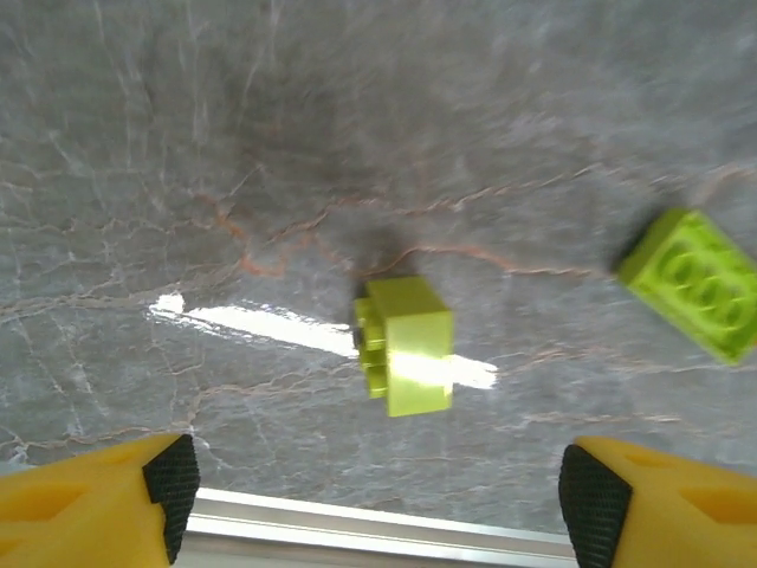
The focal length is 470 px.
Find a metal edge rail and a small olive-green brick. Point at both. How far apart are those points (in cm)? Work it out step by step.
Metal edge rail: pixel (356, 518), depth ≈ 18.6 cm
Small olive-green brick: pixel (402, 343), depth ≈ 12.8 cm
Difference in the image plane ≈ 7.9 cm
Depth difference = 18.6 − 12.8 = 5.8 cm
Distance = √(difference in the image plane² + depth difference²) = √(7.9² + 5.8²) = 9.8 cm
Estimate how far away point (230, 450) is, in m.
0.165
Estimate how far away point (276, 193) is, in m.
0.139
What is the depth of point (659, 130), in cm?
15.5
